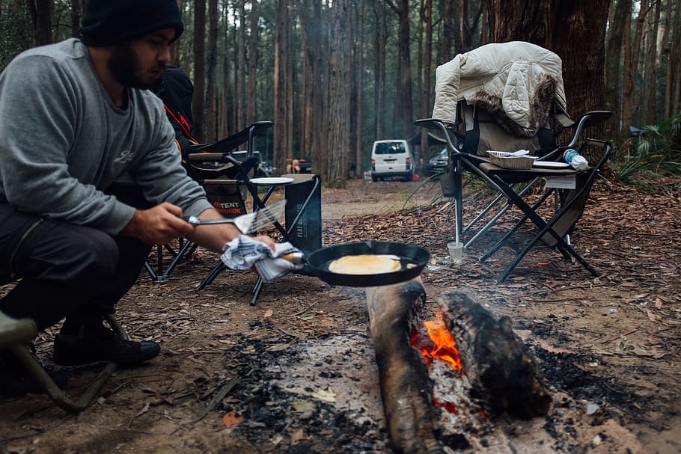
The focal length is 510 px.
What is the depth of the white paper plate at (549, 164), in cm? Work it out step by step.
Opposite edges: (532, 163), (569, 166)
Real size ≈ 27.0 cm
Apparent size = sqrt((569 - 532)^2 + (166 - 163)^2) = 37 px
Depth = focal length * real size / apparent size = 510 * 27.0 / 37 = 372.2 cm
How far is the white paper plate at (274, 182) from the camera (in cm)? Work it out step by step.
Opposite edges: (250, 182), (293, 181)
Real size ≈ 29.2 cm
Apparent size = sqrt((293 - 250)^2 + (182 - 181)^2) = 43 px
Depth = focal length * real size / apparent size = 510 * 29.2 / 43 = 346.3 cm
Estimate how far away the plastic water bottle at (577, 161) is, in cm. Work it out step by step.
Opposite edges: (564, 151), (587, 169)
Real size ≈ 20.4 cm
Apparent size = sqrt((587 - 564)^2 + (169 - 151)^2) = 29 px
Depth = focal length * real size / apparent size = 510 * 20.4 / 29 = 358.8 cm
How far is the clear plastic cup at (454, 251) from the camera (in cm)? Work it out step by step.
Opposite edges: (455, 241), (455, 264)
Real size ≈ 18.6 cm
Apparent size = 264 - 241 = 23 px
Depth = focal length * real size / apparent size = 510 * 18.6 / 23 = 412.4 cm
